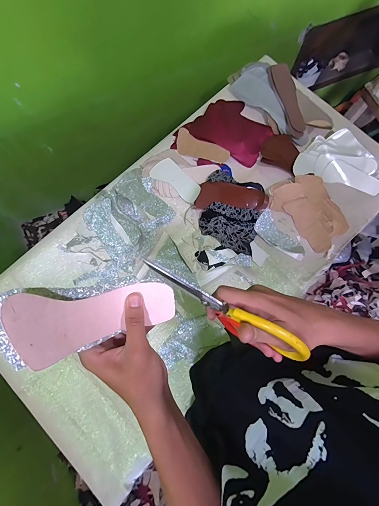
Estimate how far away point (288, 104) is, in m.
0.814
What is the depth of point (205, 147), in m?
0.783
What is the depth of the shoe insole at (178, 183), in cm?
75.4
